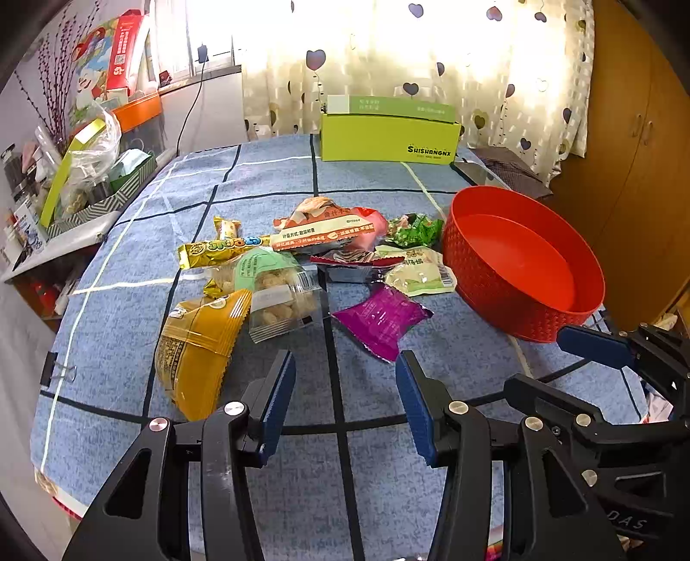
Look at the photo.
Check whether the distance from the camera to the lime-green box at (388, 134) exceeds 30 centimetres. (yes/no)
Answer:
Yes.
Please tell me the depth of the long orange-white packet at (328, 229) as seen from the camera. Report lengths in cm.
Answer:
22.3 centimetres.
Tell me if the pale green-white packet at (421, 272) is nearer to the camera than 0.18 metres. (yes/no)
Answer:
No.
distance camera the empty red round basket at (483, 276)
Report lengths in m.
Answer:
0.203 metres.
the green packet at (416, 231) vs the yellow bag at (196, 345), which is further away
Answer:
The green packet.
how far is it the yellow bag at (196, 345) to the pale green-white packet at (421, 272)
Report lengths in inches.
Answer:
7.5 inches.
